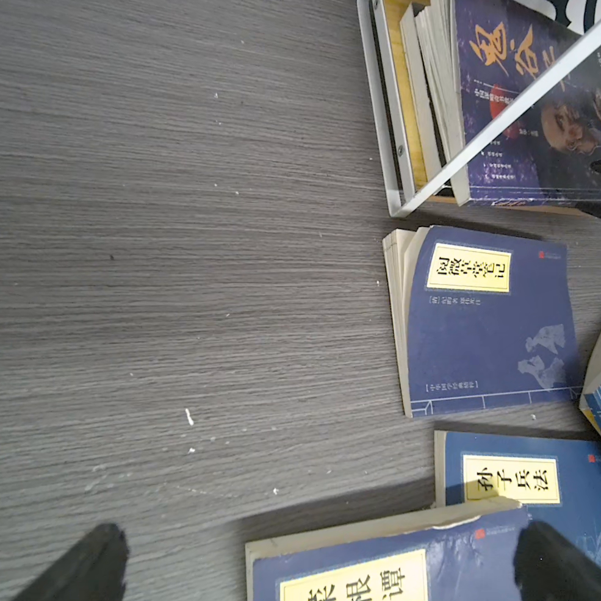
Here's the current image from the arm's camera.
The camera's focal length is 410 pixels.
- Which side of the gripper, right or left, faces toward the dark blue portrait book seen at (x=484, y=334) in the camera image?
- Right
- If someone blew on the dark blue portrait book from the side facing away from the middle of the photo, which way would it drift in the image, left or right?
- Left
